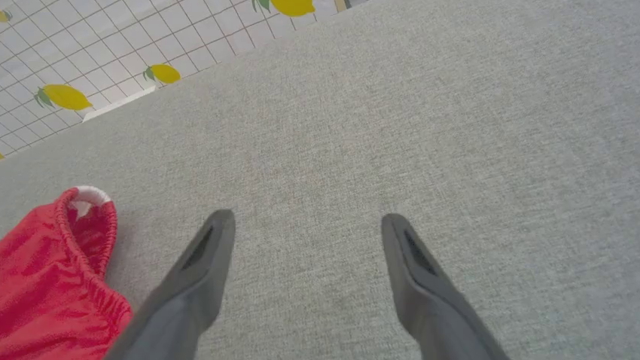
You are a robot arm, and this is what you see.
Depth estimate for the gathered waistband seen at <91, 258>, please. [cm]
about 19.1 cm
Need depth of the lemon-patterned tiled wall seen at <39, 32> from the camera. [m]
about 0.738 m
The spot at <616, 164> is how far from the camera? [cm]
about 15.2 cm
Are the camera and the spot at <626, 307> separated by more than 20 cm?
no
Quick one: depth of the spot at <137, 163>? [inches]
about 10.3 in
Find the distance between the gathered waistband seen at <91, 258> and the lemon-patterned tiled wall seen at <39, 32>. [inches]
about 31.5 in
